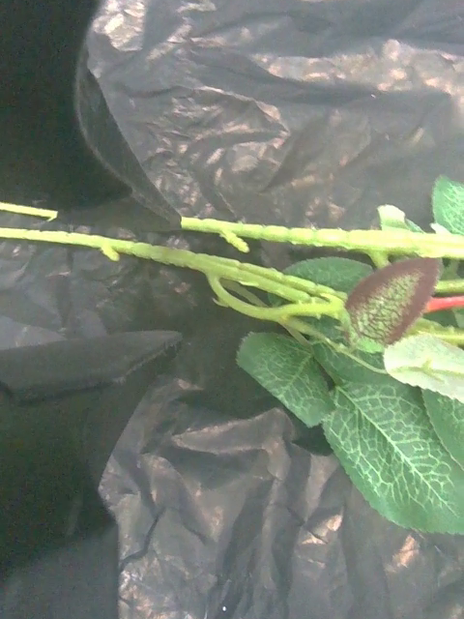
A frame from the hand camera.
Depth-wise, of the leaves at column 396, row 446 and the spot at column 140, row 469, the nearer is the leaves at column 396, row 446.
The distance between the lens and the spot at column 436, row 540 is 4.8 in.
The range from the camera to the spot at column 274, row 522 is 5.4 in.
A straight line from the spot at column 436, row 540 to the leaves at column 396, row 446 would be 1.1 in long.
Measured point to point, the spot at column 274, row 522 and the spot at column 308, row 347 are 2.3 in apart.
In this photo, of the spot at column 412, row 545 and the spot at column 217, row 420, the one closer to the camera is the spot at column 412, row 545.
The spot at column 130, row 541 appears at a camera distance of 5.9 in.
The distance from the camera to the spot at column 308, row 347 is 5.1 in.
